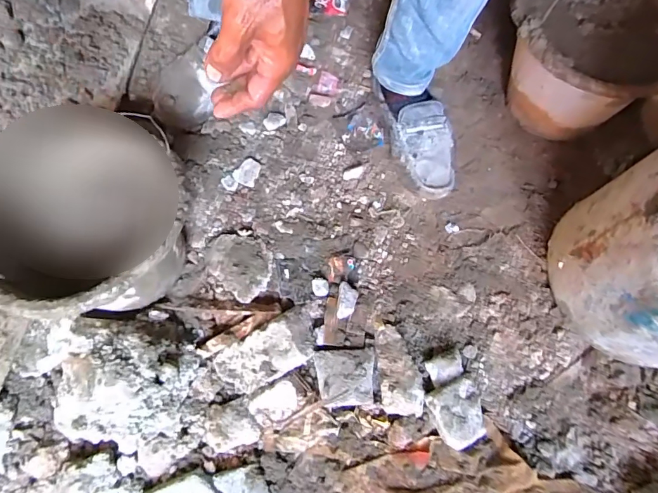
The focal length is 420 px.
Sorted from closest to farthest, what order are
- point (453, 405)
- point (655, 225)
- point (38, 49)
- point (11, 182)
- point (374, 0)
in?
1. point (655, 225)
2. point (11, 182)
3. point (453, 405)
4. point (38, 49)
5. point (374, 0)

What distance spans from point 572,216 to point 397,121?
0.286 m

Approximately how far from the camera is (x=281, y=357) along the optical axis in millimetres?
571

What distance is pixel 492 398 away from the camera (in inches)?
22.41

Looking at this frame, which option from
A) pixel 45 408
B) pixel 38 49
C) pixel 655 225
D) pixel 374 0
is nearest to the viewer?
pixel 655 225

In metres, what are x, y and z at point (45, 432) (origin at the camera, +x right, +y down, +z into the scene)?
(-0.393, 0.258, 0.577)

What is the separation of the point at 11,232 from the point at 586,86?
702 millimetres

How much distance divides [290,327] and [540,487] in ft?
1.231

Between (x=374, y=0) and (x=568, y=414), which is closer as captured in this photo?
(x=568, y=414)

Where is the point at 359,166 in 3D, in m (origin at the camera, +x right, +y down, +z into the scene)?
(0.050, -0.132, 0.683)

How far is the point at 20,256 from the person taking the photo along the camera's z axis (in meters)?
0.447

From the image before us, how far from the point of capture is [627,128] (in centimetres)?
66.9

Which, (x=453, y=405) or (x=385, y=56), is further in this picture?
(x=385, y=56)

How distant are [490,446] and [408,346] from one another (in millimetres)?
163

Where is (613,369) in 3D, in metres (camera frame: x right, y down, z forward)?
(0.389, 0.168, 0.569)

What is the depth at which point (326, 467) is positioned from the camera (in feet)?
1.847

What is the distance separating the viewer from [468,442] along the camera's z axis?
0.526 meters

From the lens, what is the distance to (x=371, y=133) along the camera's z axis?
711 mm

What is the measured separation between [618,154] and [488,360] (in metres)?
0.405

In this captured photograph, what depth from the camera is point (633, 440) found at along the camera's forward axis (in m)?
0.546

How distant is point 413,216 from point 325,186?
15.0 centimetres

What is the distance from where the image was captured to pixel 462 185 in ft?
2.207

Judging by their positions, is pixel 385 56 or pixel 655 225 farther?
pixel 385 56
